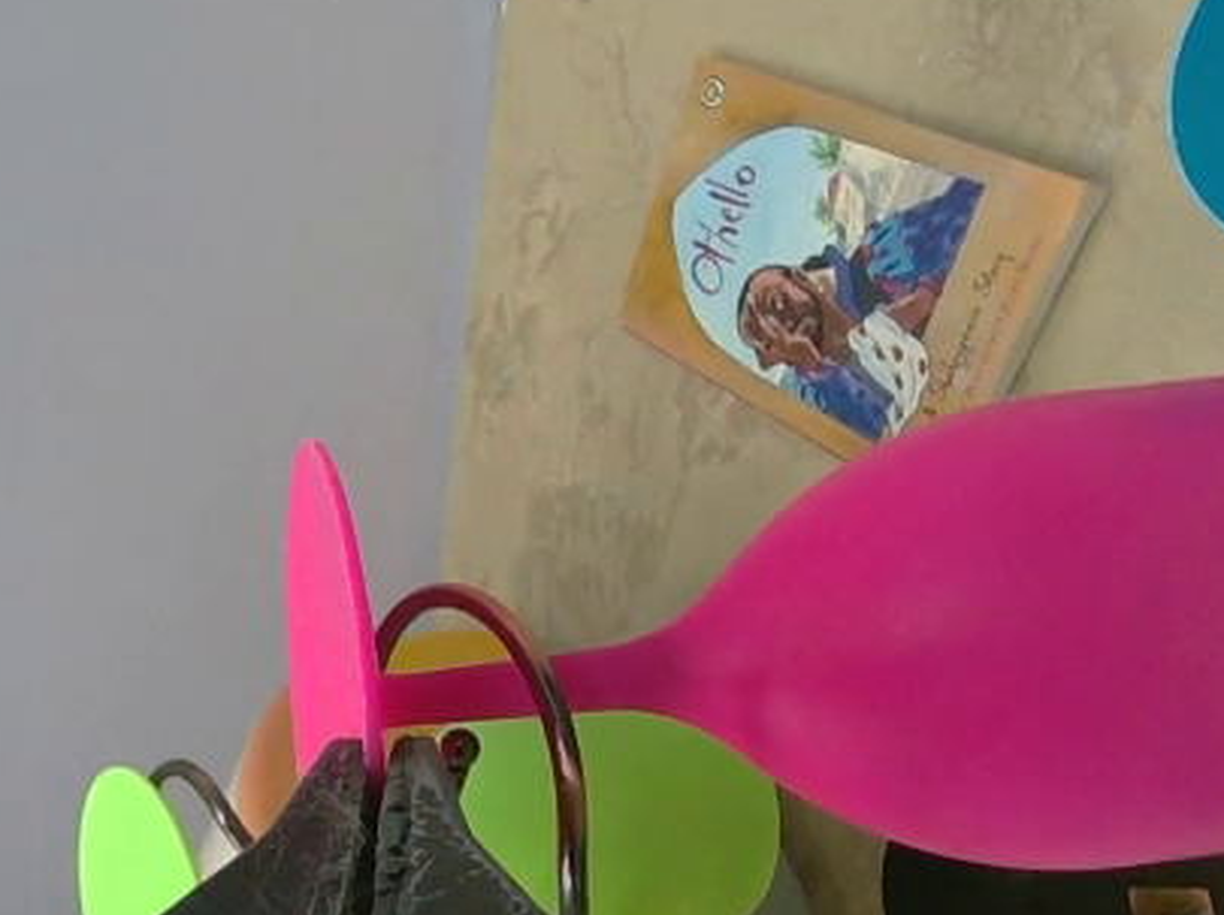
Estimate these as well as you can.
What would you say the width of the book at (847,264) is? [centimeters] Answer in a sentence.
=> I'd say 12.6 centimetres.
How far away does the book at (847,264) sit from the point where this was shot? [centimeters] Tell me briefly.
=> About 47.8 centimetres.
